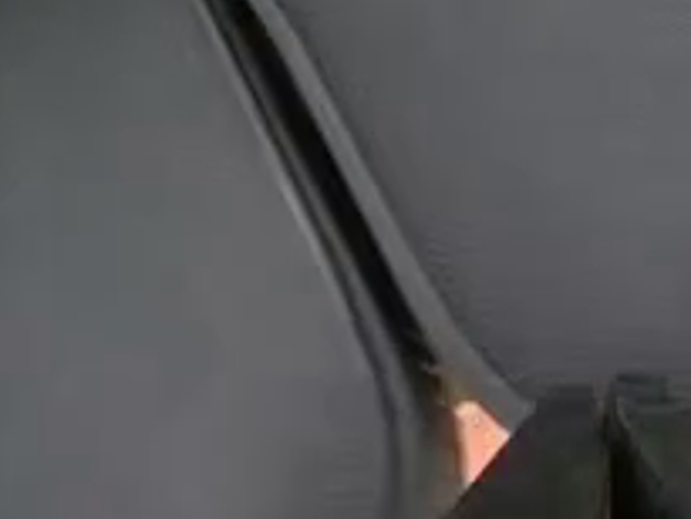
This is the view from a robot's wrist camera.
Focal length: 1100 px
[request] please estimate depth for the spot at (436, 15)
a) 0.242 metres
b) 0.143 metres
[reply] b)
[request] Which is the more distant of the spot at (69, 294) and the spot at (615, 372)?
a) the spot at (69, 294)
b) the spot at (615, 372)
[reply] a)
[request] Which one is closer to the lens, the spot at (672, 419) or the spot at (439, 8), in this image?
a) the spot at (439, 8)
b) the spot at (672, 419)
[reply] b)
[request] Of the spot at (89, 345) and the spot at (382, 439), which has the smaller depth?
a) the spot at (89, 345)
b) the spot at (382, 439)
[reply] b)
